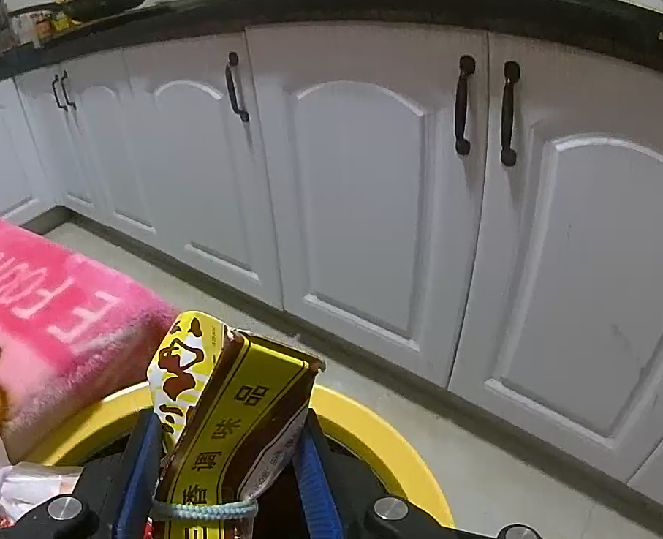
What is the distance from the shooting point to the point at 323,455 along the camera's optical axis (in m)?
0.10

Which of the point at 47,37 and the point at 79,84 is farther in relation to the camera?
the point at 47,37

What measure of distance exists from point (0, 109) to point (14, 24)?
0.66m

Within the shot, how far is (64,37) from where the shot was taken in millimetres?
1017

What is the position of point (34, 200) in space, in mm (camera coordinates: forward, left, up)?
(1464, 1138, 299)

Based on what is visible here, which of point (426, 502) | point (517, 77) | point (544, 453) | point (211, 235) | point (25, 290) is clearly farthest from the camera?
point (211, 235)

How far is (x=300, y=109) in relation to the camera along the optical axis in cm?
66.9

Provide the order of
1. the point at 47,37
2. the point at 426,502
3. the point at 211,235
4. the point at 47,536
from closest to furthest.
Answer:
the point at 47,536 → the point at 426,502 → the point at 211,235 → the point at 47,37

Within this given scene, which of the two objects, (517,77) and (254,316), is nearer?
(517,77)

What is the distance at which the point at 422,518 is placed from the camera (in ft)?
0.24

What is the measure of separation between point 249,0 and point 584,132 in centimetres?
49.5

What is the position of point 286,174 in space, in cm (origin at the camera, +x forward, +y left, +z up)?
(76.5, 7.3, 16.5)

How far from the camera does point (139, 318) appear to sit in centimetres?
28.4

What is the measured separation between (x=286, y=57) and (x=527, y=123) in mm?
363

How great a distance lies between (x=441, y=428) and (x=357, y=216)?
423 millimetres

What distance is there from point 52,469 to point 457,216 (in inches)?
22.36

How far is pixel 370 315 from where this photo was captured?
82.1 cm

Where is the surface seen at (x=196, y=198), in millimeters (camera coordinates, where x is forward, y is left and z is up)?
(972, 299, 164)

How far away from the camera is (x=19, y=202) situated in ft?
4.64

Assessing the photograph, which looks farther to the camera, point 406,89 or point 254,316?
point 254,316

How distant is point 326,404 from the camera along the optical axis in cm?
26.4

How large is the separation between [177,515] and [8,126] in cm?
174.0

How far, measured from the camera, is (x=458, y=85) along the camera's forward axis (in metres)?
0.49
